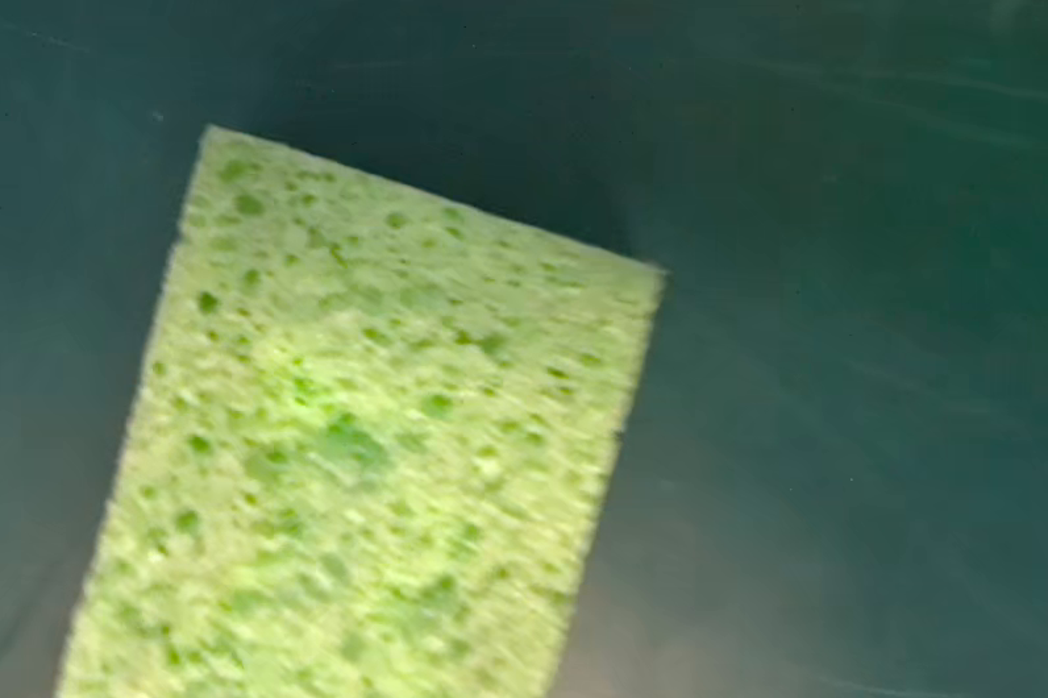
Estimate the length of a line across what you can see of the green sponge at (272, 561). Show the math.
Actual span ≈ 7.1 cm
Edges: (109, 517), (562, 641)
Span in the image = √((562 − 109)² + (641 − 517)²) = 470 px
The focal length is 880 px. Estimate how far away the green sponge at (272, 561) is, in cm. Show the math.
Distance from the camera = focal length × actual span ÷ span in the image = 880 × 7.1 ÷ 470 = 13.3 cm
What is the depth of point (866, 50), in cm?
15.4
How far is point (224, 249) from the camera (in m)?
0.13
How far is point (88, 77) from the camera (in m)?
0.14
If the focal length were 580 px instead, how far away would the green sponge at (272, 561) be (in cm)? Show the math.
Distance from the camera = focal length × actual span ÷ span in the image = 580 × 7.1 ÷ 470 = 8.8 cm
